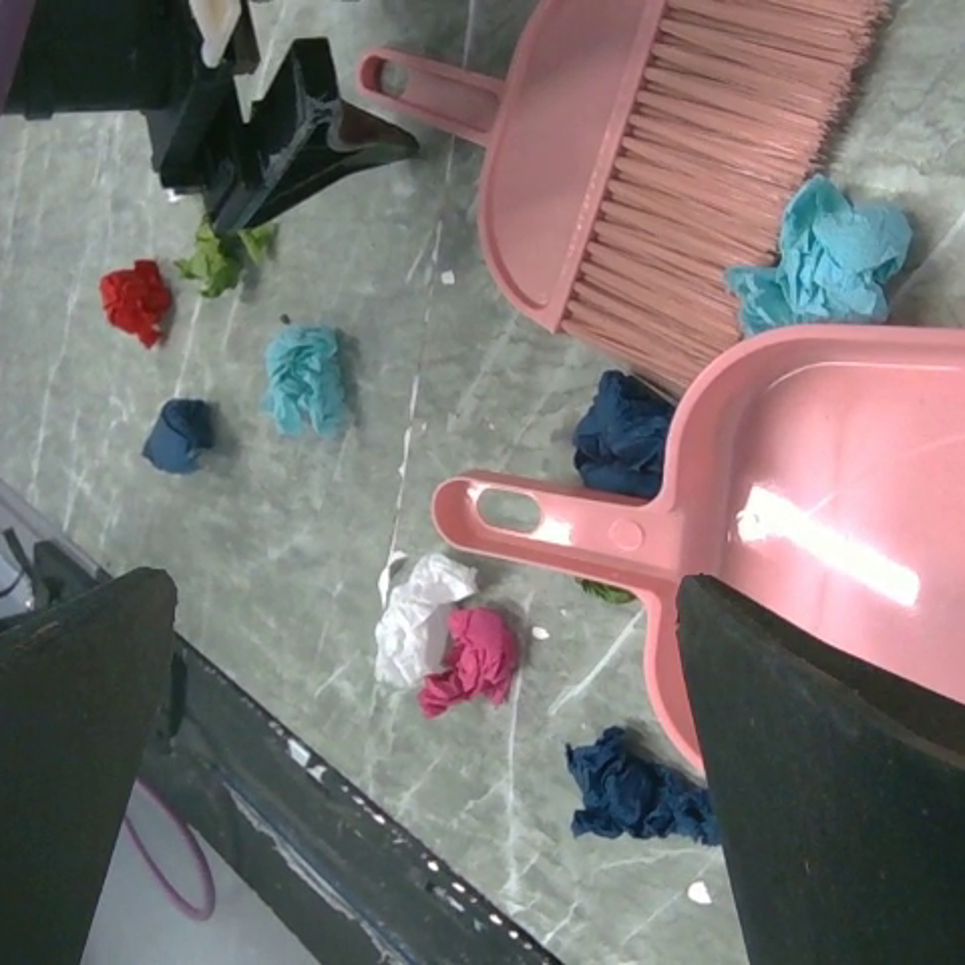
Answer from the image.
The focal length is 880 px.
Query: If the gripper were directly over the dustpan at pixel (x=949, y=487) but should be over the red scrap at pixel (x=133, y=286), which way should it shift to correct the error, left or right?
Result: left
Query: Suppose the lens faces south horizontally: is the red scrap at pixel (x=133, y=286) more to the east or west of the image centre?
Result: east
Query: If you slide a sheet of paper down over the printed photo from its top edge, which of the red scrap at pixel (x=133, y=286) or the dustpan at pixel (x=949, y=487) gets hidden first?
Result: the red scrap
